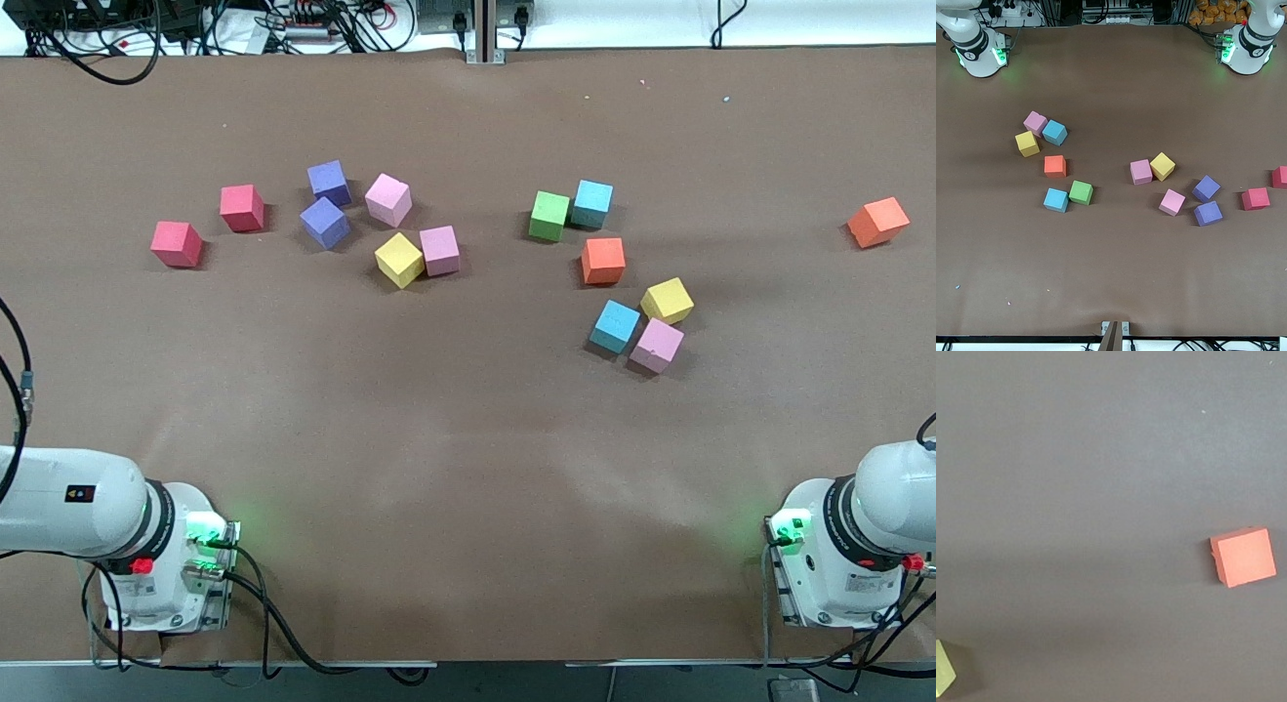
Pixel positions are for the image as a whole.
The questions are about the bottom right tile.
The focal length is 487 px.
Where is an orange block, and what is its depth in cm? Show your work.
Pixel: (1242, 556)
Endpoints: (1237, 530), (1249, 581)
Size in the image = √((1249 - 1237)² + (581 - 530)²) = 52 px
Real size ≈ 6.4 cm
Depth = focal length × real size / size in the image = 487 × 6.4 / 52 = 59.9 cm
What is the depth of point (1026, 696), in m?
0.672
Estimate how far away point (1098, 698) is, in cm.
67.6
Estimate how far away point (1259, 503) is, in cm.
63.2
